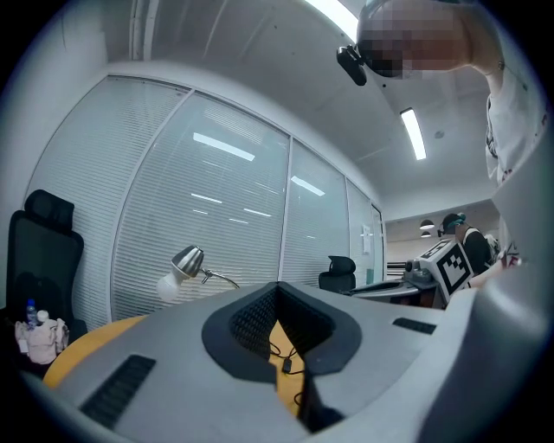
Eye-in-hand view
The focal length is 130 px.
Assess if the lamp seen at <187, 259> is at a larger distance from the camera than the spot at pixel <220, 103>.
No.
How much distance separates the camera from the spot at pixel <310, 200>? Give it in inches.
51.4in.
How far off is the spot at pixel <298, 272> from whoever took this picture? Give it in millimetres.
1059mm.
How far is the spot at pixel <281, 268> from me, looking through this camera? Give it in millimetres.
971mm.
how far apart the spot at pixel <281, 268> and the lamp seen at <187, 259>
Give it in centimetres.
83.9cm.
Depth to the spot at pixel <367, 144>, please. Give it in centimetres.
206.1cm.
